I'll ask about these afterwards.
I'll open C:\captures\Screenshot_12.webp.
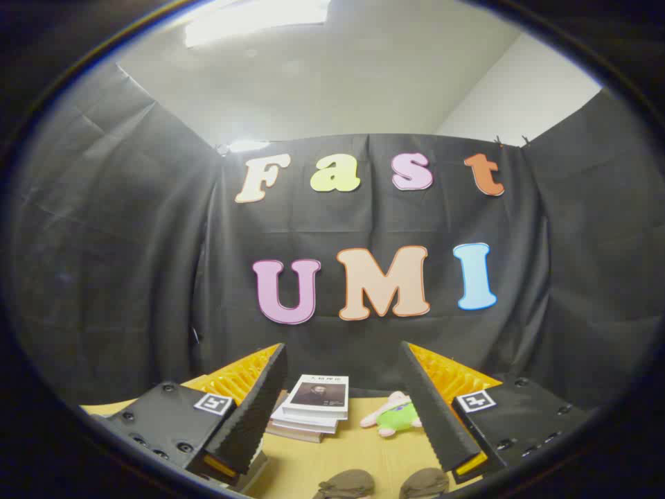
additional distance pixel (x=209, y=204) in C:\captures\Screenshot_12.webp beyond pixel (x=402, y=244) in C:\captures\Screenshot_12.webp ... 26.3 centimetres.
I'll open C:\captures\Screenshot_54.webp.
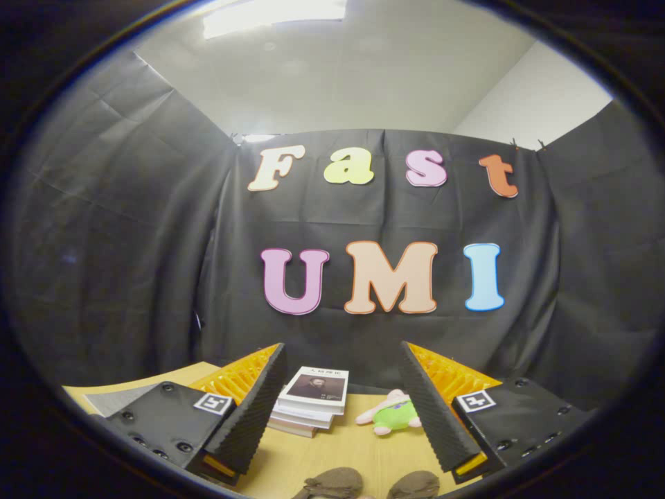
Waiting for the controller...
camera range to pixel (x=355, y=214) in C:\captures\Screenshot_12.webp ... 101.4 centimetres.
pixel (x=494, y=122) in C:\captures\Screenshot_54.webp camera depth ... 121.4 centimetres.
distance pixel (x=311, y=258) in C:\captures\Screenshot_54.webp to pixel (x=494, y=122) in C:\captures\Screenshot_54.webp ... 190.6 centimetres.
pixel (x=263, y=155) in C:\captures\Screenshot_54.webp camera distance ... 127.9 centimetres.
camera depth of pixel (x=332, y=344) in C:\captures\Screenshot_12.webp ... 86.8 centimetres.
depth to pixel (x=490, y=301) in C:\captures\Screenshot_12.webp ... 75.1 centimetres.
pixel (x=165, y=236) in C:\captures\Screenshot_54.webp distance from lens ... 83.4 centimetres.
